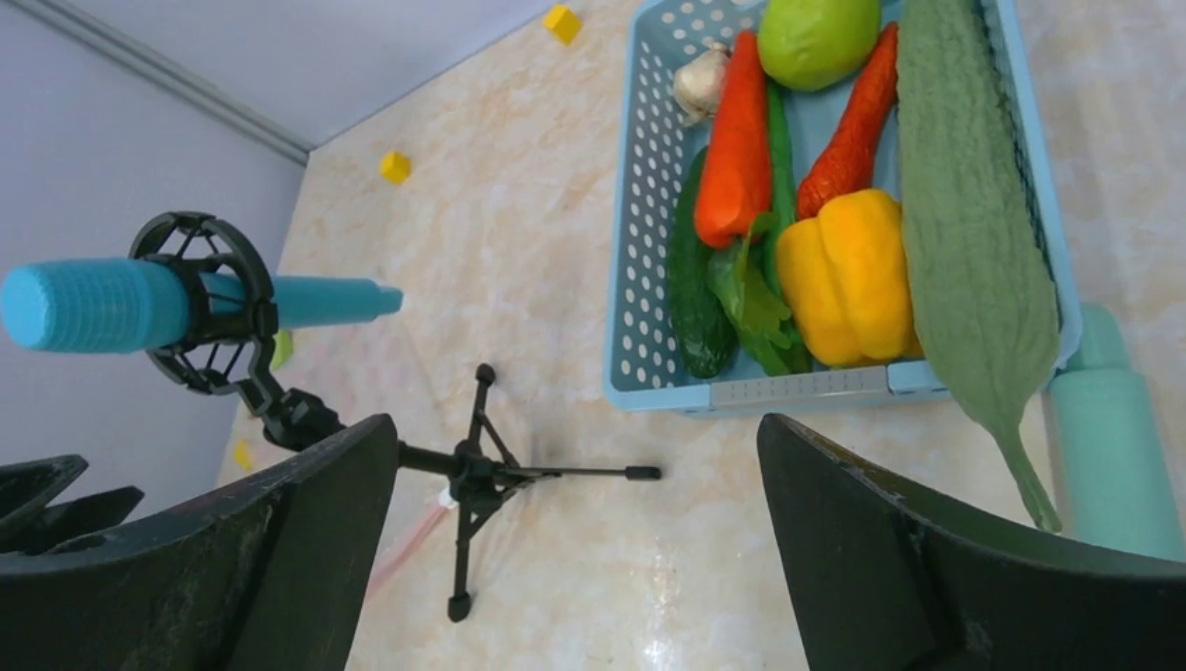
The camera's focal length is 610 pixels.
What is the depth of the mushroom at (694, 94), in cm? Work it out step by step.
Actual size: about 5.0 cm
Opposite edges: (688, 124), (705, 51)
Apparent size = sqrt((705 - 688)^2 + (124 - 51)^2) = 75 px
Depth = focal length * actual size / apparent size = 610 * 5.0 / 75 = 40.7 cm
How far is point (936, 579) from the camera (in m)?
0.074
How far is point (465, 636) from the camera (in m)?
0.446
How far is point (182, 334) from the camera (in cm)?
28.5
